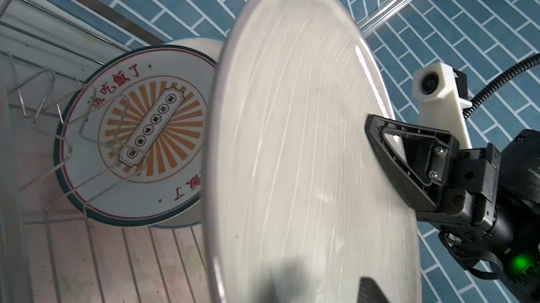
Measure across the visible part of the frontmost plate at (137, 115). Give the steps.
Actual size ≈ 17.7 cm
Edges: (120, 226), (141, 49)
Size in pixels = √((141 − 120)² + (226 − 49)²) = 178 px
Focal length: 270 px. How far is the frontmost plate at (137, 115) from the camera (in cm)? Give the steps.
Distance from the camera = focal length × actual size ÷ size in pixels = 270 × 17.7 ÷ 178 = 26.8 cm
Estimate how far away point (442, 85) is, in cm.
23.1
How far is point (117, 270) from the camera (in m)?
0.26
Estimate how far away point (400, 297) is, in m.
0.17
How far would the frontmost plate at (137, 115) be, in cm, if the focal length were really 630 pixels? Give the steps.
Distance from the camera = focal length × actual size ÷ size in pixels = 630 × 17.7 ÷ 178 = 62.6 cm
